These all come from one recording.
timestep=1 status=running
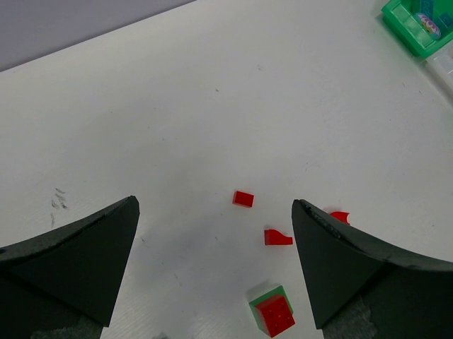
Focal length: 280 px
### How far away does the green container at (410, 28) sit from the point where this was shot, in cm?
about 48.7 centimetres

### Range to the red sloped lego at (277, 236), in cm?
about 34.8 centimetres

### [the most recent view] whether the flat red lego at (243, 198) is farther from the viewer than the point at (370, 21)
no

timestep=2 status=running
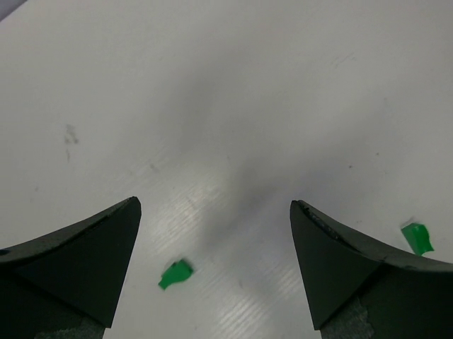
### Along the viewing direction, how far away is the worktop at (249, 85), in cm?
about 31.6 centimetres

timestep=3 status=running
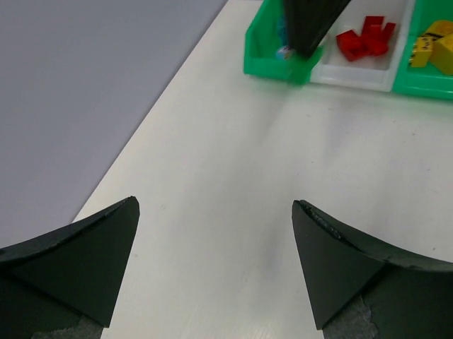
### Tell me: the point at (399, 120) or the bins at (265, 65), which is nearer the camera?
the point at (399, 120)

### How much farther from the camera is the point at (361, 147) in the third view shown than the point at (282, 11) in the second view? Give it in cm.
8.3 centimetres

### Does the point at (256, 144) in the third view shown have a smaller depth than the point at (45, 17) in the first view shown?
no

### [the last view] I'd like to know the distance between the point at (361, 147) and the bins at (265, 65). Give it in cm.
about 20.9 centimetres

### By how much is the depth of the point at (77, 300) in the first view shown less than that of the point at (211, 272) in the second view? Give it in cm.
20.7 centimetres

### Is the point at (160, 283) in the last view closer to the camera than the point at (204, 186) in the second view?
no

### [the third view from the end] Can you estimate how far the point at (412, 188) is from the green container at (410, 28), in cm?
about 28.8 centimetres

